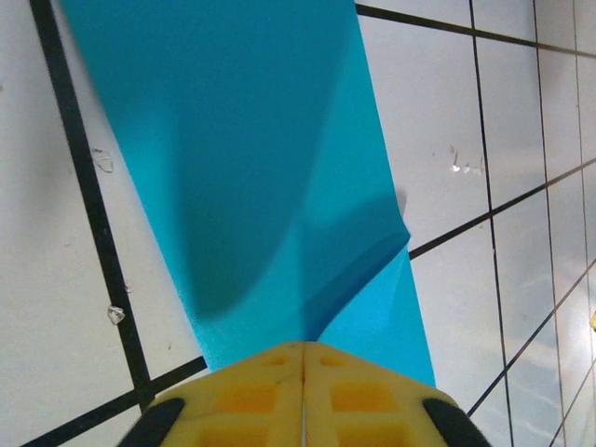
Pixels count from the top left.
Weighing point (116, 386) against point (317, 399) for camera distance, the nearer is point (317, 399).
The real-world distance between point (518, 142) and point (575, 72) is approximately 15.4 centimetres.
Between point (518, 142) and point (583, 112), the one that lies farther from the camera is point (583, 112).
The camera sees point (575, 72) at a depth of 32.1 centimetres.
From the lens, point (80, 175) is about 8.0 centimetres away.
